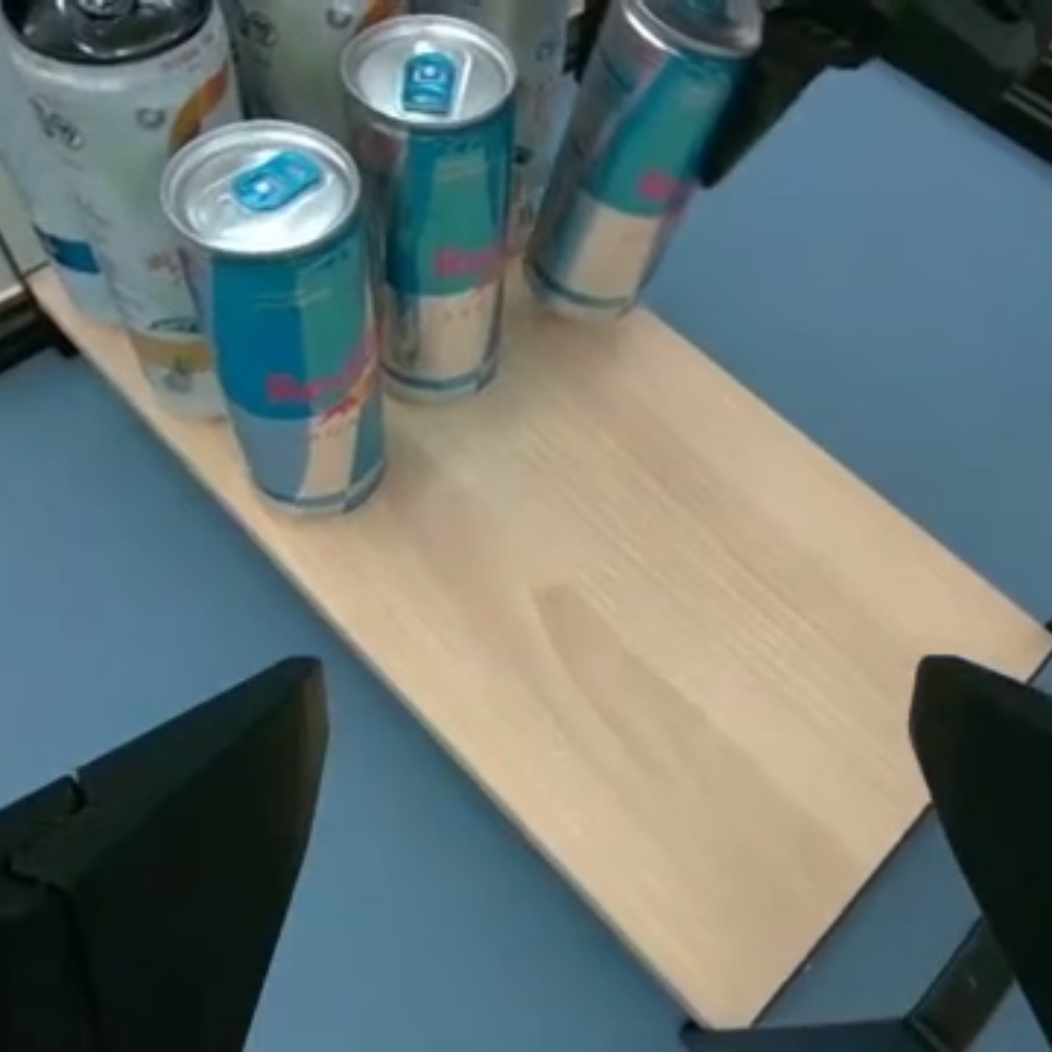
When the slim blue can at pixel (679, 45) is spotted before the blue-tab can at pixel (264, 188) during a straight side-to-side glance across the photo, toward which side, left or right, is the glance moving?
left

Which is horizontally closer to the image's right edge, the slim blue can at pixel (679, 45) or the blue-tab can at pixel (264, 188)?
the slim blue can

